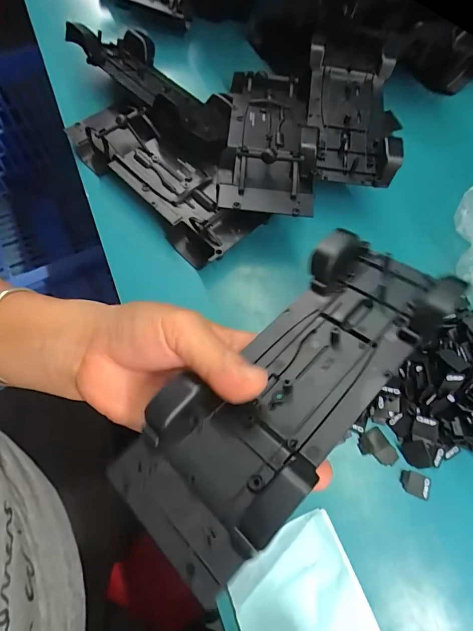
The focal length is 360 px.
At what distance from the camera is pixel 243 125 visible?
0.322 meters

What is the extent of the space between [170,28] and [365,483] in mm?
471

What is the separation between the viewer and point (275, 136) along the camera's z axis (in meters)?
0.308

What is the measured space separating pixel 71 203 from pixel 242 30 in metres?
0.853

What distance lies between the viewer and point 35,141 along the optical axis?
3.136 feet

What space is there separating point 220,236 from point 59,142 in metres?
0.885

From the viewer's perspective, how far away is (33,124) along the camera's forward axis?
91.6 centimetres

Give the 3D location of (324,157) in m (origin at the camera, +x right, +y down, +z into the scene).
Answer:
(0.074, -0.133, 0.307)

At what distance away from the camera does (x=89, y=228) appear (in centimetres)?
121.0

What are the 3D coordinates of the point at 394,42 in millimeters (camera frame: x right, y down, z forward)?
(155, -269, 359)

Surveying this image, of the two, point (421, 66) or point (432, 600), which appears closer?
point (432, 600)

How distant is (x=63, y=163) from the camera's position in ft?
3.290

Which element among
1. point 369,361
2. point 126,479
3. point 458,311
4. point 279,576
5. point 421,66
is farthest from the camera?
point 421,66

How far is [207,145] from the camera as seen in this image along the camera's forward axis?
29.6 cm

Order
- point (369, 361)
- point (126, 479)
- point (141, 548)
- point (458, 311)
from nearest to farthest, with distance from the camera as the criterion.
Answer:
point (126, 479) → point (369, 361) → point (458, 311) → point (141, 548)

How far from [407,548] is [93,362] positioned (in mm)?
215

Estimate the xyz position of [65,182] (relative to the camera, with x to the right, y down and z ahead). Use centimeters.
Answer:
(-50.0, -38.7, 106.4)

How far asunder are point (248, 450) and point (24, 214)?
126.4 cm

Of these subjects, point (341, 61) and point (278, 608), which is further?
point (341, 61)

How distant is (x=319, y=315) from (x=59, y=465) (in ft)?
1.210

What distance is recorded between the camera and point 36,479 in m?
0.325

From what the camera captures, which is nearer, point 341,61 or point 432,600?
point 432,600

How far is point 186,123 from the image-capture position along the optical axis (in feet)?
0.965
